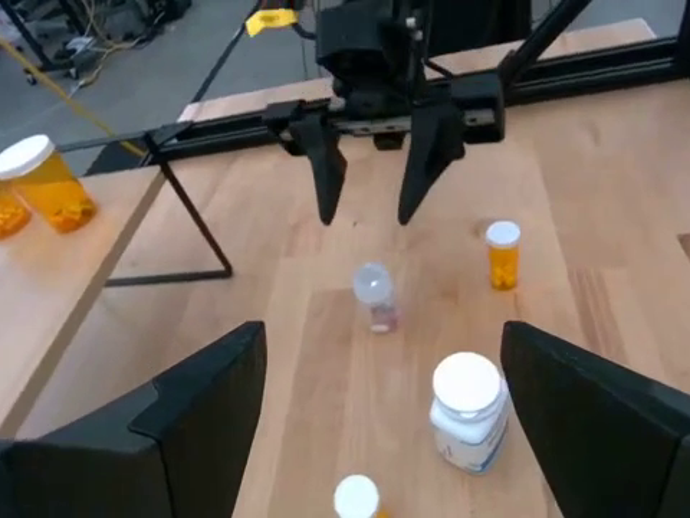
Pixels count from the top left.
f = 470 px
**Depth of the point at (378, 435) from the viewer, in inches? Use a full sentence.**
From the lens, the point at (378, 435) is about 13.6 inches away.

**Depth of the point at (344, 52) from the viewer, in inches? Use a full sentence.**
From the lens, the point at (344, 52) is about 12.0 inches away.

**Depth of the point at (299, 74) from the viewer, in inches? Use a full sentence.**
From the lens, the point at (299, 74) is about 109.8 inches away.

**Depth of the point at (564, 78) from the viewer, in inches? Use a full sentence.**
From the lens, the point at (564, 78) is about 22.6 inches away.

